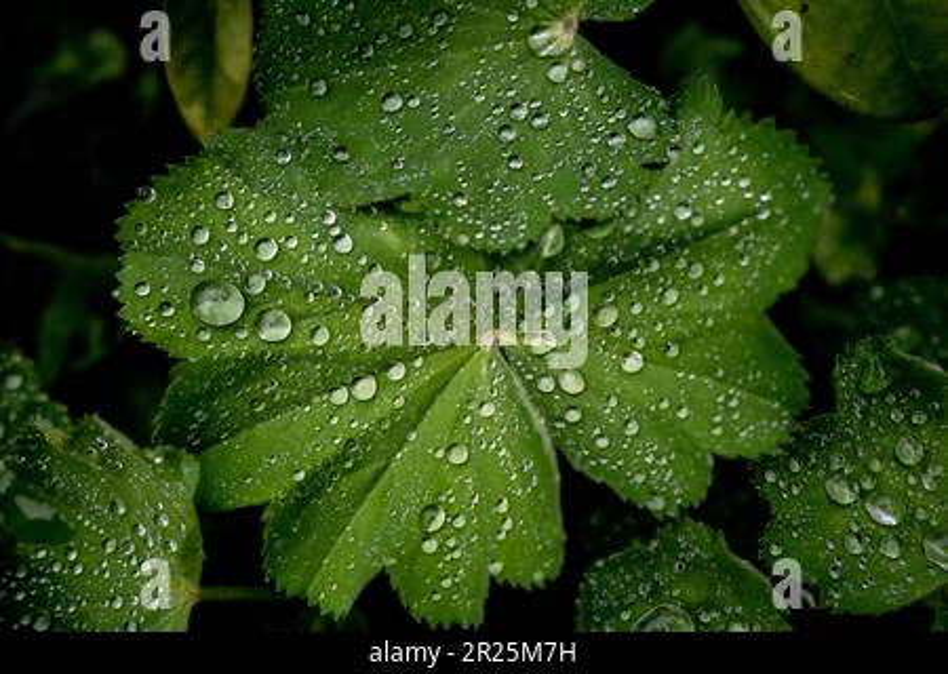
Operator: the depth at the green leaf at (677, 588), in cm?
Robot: 17.1
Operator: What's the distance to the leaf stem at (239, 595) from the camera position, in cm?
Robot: 17.9
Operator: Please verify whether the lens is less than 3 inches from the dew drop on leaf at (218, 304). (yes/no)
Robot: No.
